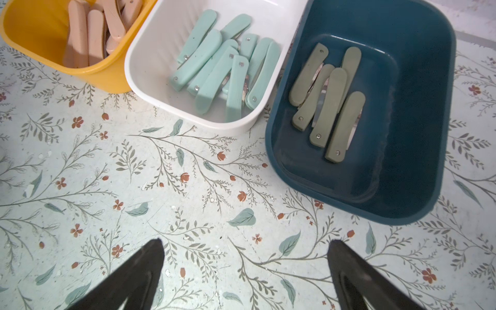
Query: Should someone behind the camera, looking the same way, grab the floral table cover seen at [114, 177] with their left or right hand if they want to reach across their body?
Result: Right
Query: If I pad the canvas so the floral table cover seen at [114, 177] ends up centred, which side needs the extra padding, right or left?
Result: Left
